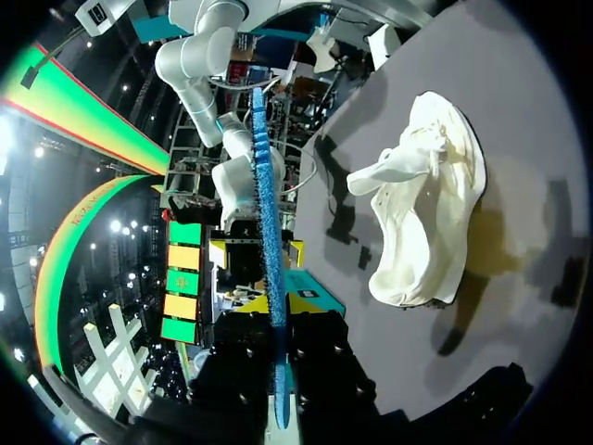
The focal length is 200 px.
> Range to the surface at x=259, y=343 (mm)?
67
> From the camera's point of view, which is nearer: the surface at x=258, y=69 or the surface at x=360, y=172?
surface at x=360, y=172
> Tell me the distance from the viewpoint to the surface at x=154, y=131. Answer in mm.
4284
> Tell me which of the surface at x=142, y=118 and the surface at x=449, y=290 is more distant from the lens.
surface at x=142, y=118
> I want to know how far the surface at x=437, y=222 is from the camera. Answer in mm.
149
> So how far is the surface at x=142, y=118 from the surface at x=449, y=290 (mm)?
6179
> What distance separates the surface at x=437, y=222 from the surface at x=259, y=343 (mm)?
181
